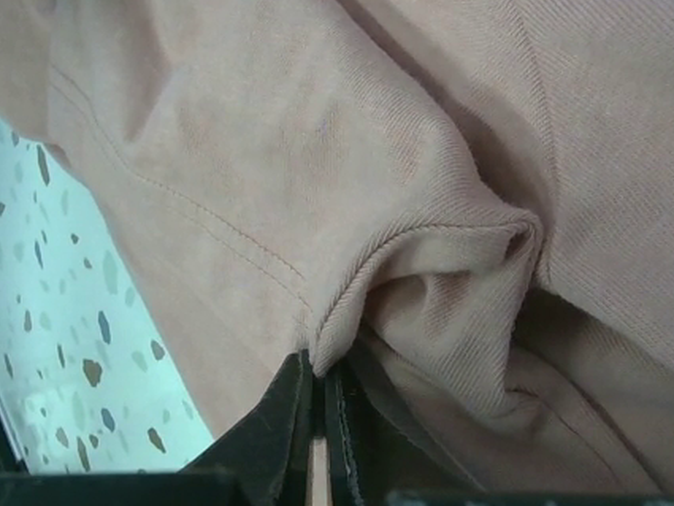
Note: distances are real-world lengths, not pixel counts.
The distance of the point at (332, 371) from the point at (662, 76) is about 7.7 centimeters.
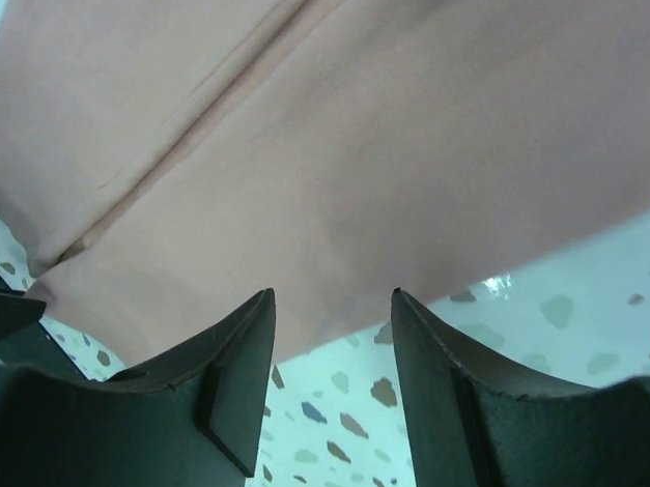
The distance of the point at (173, 75) from the point at (143, 61) is about 1.8 centimeters.
